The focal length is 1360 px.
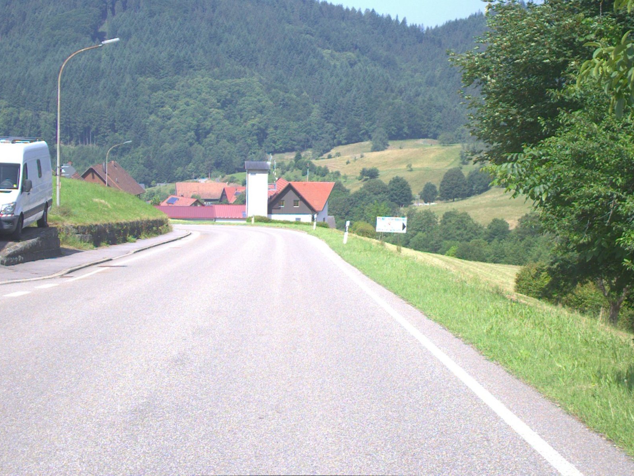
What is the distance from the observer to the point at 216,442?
8.76m

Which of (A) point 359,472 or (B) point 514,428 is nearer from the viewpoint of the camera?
(A) point 359,472

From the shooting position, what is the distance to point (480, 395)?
11214 mm

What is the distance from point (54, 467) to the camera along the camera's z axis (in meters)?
7.89

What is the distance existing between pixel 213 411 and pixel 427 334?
6.81 metres

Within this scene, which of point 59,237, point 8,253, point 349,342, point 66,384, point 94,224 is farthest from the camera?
point 94,224

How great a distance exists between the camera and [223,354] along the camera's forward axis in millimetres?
13987

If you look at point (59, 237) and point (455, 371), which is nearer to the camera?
point (455, 371)

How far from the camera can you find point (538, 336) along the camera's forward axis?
50.2 feet

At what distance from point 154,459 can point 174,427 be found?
1.18m

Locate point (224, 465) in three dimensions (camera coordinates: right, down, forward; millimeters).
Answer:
(-551, 1339, 8062)

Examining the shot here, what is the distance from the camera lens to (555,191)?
2252 cm

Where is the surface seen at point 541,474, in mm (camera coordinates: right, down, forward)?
(1308, 1363, 7930)

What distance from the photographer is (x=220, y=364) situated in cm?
1308

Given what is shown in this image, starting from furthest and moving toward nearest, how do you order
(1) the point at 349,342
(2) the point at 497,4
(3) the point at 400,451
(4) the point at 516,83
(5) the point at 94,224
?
1. (5) the point at 94,224
2. (2) the point at 497,4
3. (4) the point at 516,83
4. (1) the point at 349,342
5. (3) the point at 400,451

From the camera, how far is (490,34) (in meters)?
24.8

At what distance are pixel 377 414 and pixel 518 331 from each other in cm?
568

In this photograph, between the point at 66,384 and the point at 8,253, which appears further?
the point at 8,253

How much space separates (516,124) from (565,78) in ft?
4.18

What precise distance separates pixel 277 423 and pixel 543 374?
11.7 ft

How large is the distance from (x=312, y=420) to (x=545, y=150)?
46.4 ft

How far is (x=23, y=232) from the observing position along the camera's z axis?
38.1 metres

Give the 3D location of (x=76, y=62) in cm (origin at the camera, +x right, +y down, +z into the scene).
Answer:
(-847, -615, 4764)
